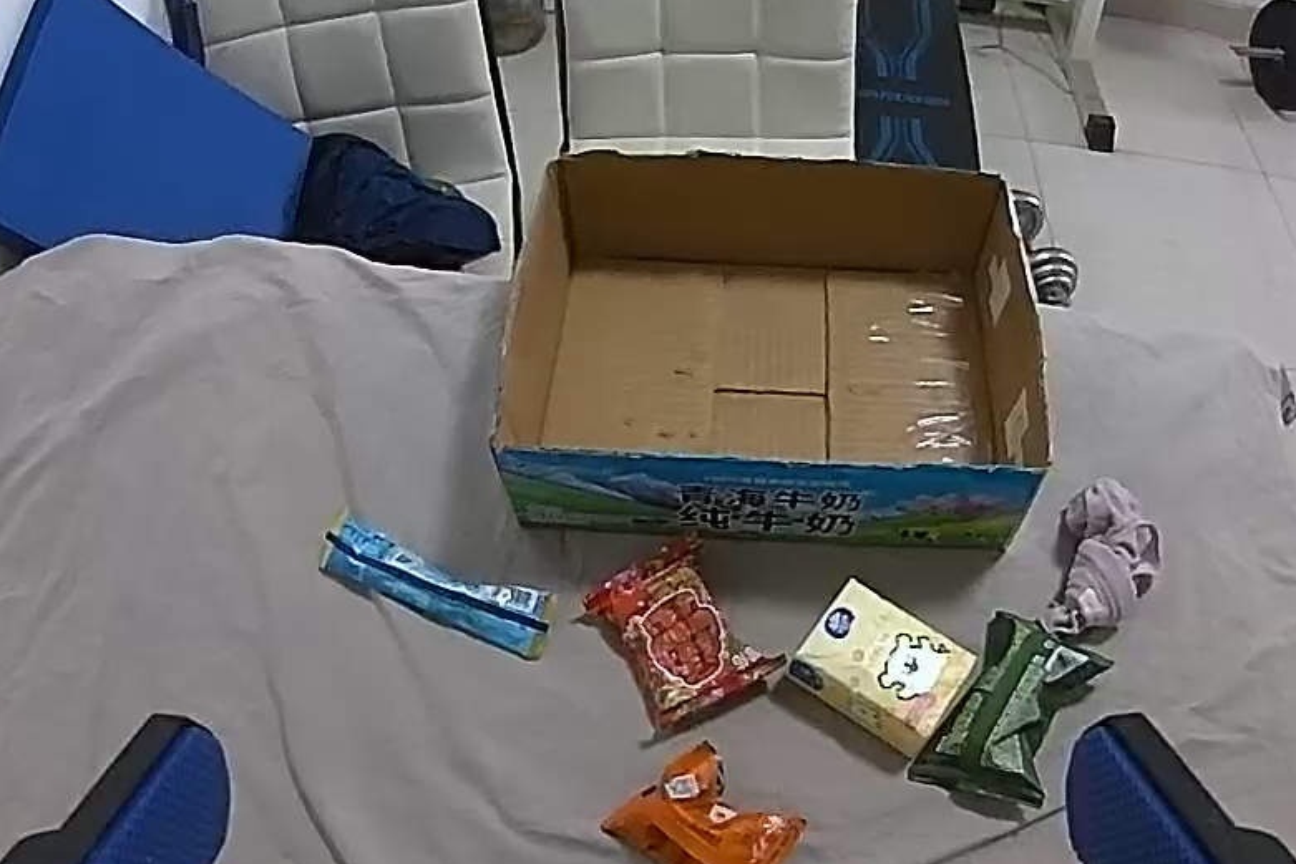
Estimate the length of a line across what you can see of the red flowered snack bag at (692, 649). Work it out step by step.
Actual span ≈ 10.4 cm
Opposite edges: (638, 562), (724, 702)
Span in the image = √((724 - 638)² + (702 - 562)²) = 164 px
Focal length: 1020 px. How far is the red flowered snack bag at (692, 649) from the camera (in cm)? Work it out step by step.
Distance = focal length · actual span / span in the image = 1020 · 10.4 / 164 = 64.7 cm
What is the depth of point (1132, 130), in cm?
201.6
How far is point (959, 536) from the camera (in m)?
0.63
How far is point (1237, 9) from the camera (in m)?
2.18
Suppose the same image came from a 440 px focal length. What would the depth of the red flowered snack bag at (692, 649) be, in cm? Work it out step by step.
Distance = focal length · actual span / span in the image = 440 · 10.4 / 164 = 27.9 cm
